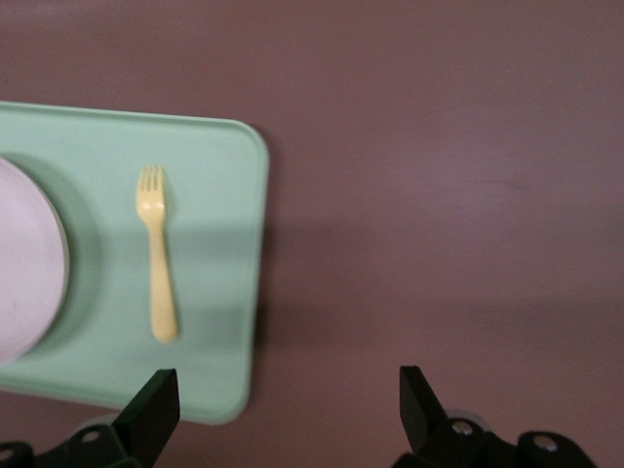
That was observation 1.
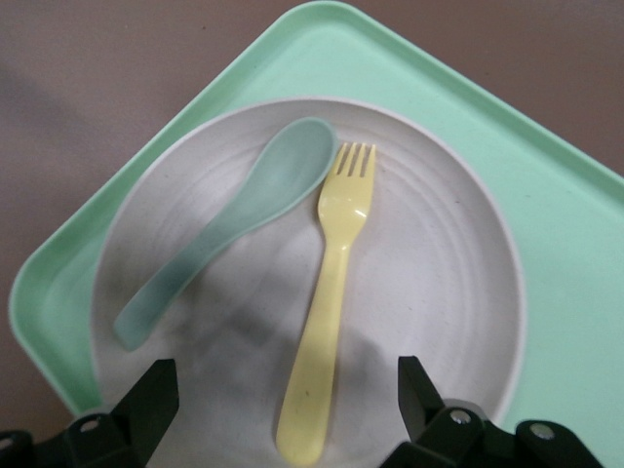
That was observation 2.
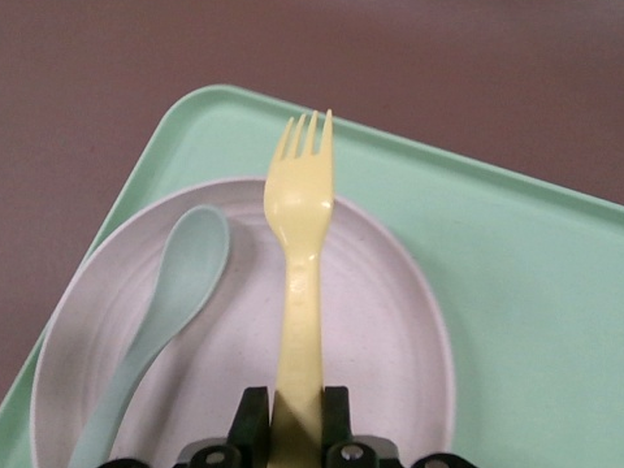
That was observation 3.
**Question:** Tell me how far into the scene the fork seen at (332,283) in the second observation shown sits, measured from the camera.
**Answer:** I'd say 7.2 inches.

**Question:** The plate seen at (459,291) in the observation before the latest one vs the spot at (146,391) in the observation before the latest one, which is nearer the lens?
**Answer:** The spot at (146,391) in the observation before the latest one is the nearer one.

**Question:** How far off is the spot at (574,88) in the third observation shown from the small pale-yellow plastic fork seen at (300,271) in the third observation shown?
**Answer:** About 7.4 inches apart.

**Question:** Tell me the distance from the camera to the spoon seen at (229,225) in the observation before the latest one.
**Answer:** About 7.6 inches.

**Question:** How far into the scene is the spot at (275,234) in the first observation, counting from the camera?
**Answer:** About 12.3 inches.

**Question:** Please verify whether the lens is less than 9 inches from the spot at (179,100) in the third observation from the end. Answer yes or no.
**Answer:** no

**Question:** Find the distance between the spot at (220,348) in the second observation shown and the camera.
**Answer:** 7.3 inches.

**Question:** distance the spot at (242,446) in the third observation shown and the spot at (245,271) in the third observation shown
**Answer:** I'd say 4.8 inches.

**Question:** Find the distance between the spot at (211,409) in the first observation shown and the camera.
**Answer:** About 12.8 inches.

